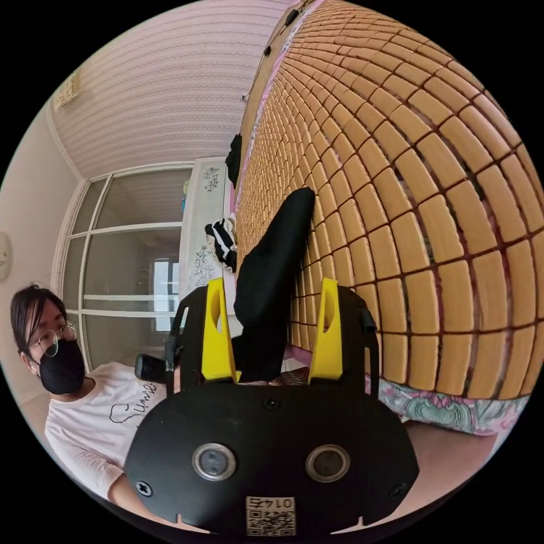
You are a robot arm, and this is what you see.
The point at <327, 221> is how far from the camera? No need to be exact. 19 cm
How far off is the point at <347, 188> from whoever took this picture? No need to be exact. 15 cm
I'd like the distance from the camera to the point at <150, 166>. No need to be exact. 151 cm
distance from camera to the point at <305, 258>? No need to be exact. 25 cm
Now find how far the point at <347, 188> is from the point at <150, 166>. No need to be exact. 270 cm
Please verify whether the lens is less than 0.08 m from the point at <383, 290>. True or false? False
